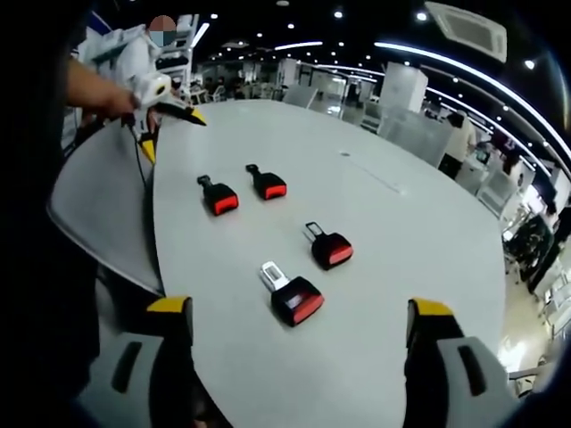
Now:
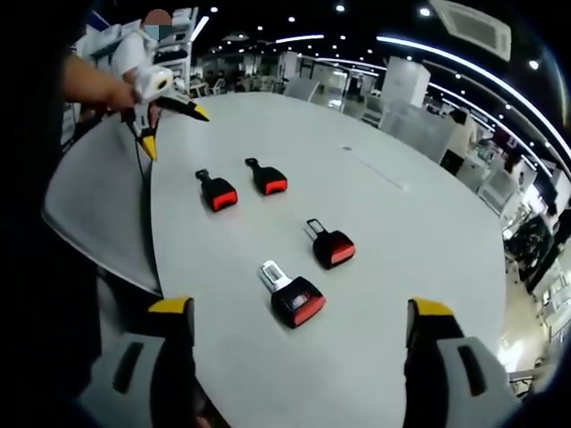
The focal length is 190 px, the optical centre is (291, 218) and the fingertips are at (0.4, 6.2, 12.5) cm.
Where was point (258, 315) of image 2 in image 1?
[257, 314]
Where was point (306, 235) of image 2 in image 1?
[305, 238]
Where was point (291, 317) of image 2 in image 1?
[290, 316]
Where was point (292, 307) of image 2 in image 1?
[292, 306]
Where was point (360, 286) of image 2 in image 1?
[358, 286]
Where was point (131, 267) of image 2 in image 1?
[134, 267]
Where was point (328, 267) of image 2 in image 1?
[327, 267]
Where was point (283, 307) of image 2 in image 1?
[282, 306]
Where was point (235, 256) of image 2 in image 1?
[236, 258]
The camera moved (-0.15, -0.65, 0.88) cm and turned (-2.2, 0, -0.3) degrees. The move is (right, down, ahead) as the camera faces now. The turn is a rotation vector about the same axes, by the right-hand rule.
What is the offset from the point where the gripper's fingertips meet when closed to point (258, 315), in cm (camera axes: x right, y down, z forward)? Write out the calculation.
Same point in image 1: (257, 314)
Lens distortion: small
With the camera's turn undone = (257, 314) rotated by (2.2, 0, 0.3) degrees = (257, 305)
Shift in y = 305 - 315 = -10 px
Pixels from centre = 305 - 218 = 87 px
Depth = (focal length * move down - pixels from centre * move ahead) / shift = (190 * (-0.65) - 87 * 0.88) / (-10) = (-123.5 - 76.56) / (-10) = -200.06 / (-10) = 20.0 cm
Right of the camera: about -3.9 cm
Down from the camera: about 11.3 cm
Offset = (right, down, depth) - fingertips = (-3.9, 11.3, 20.0) - (0.4, 6.2, 12.5) = (-4.3, 5.1, 7.5) cm
Would the fingertips close on that exact spot? no
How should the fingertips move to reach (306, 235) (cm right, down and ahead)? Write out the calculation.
Same point in image 1: (305, 238)
Lens distortion: small
With the camera's turn undone = (305, 238) rotated by (2.2, 0, 0.3) degrees = (305, 231)
Shift in y = 231 - 235 = -4 px, too small to triangulate
Depth by eye: about 29.9 cm
Right of the camera = (x - centre x) * depth / focal length = (306 - 291) * 29.9 / 190 = 2.4 cm
Down from the camera = (y - centre y) * depth / focal length = (235 - 218) * 29.9 / 190 = 2.7 cm
Offset = (right, down, depth) - fingertips = (2.4, 2.7, 29.9) - (0.4, 6.2, 12.5) = (2.0, -3.5, 17.4) cm
Would the fingertips close on that exact spot? no
